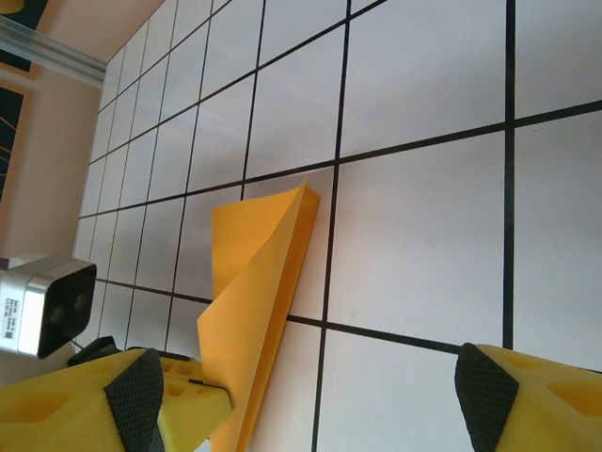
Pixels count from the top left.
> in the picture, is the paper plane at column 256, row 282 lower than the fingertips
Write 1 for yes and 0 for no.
0.
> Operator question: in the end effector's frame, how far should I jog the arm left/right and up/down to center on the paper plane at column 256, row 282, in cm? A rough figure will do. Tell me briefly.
Move 3 cm to the left and 5 cm down.
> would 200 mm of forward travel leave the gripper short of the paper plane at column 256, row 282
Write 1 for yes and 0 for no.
0
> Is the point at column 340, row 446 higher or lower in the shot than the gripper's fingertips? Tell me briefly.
The point at column 340, row 446 is lower in the shot.
